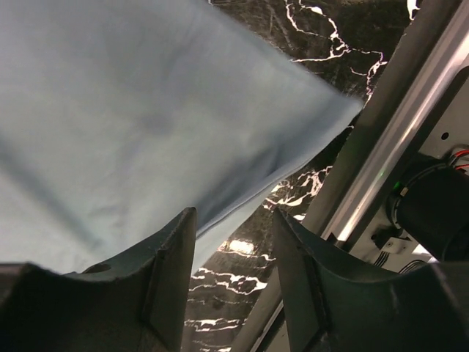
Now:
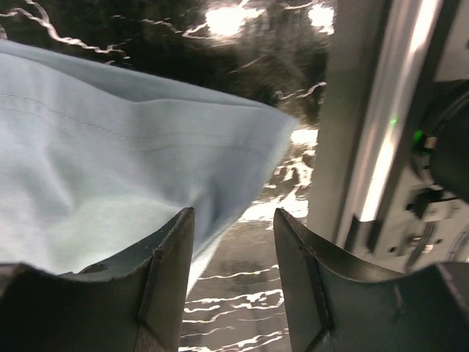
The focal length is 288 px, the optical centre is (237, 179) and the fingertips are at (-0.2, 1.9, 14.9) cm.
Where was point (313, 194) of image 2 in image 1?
[311, 207]
